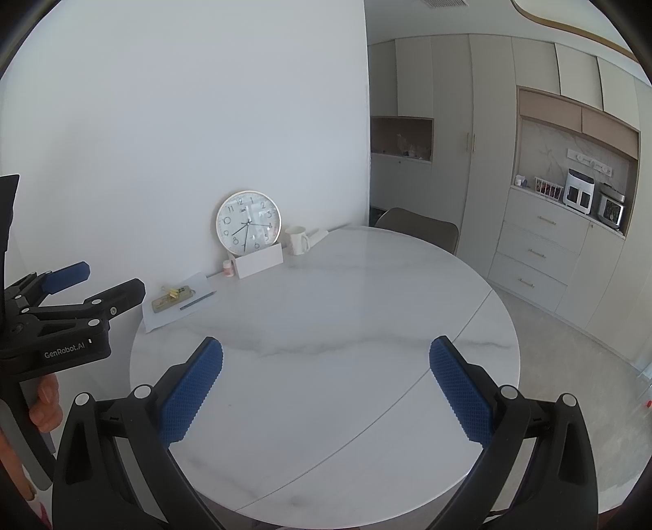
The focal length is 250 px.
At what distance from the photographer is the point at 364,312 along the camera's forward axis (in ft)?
2.381

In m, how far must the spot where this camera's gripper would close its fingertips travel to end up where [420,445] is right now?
0.434

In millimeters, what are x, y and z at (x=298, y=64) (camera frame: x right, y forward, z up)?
(-111, 777, 836)

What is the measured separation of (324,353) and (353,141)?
1.006 m

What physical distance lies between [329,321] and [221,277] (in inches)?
18.75

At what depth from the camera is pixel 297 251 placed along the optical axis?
40.65 inches

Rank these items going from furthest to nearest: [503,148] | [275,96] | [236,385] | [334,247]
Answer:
[503,148], [334,247], [275,96], [236,385]

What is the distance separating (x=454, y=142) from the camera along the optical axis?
5.911 ft

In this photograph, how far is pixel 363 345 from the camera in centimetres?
61.8

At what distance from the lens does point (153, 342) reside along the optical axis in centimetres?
60.6

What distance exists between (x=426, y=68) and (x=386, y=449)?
2643 mm

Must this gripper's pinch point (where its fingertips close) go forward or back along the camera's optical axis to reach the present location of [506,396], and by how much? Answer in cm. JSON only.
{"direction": "back", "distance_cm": 6.7}

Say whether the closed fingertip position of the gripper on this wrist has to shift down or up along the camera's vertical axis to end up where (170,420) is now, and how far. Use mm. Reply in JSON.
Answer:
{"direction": "down", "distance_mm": 17}

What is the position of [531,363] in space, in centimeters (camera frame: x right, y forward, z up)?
(144.2, 121.9, -66.8)

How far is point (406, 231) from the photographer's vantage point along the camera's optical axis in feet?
3.964

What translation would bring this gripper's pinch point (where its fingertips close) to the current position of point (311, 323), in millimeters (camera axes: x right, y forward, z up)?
(-39, 566, -119)

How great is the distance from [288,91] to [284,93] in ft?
0.076

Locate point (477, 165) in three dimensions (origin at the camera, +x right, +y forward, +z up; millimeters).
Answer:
(1300, 1733, 880)

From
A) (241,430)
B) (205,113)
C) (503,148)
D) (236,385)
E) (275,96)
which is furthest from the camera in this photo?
(503,148)

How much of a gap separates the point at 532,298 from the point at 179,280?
2590 millimetres

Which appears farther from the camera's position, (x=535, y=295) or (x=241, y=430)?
(x=535, y=295)

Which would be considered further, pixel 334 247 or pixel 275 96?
pixel 334 247

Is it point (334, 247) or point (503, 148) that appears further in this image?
point (503, 148)

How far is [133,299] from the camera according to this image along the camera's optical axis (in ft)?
0.426

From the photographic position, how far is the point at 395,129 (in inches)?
93.08

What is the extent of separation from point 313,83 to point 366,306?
0.929 meters

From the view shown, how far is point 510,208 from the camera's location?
163.6 cm
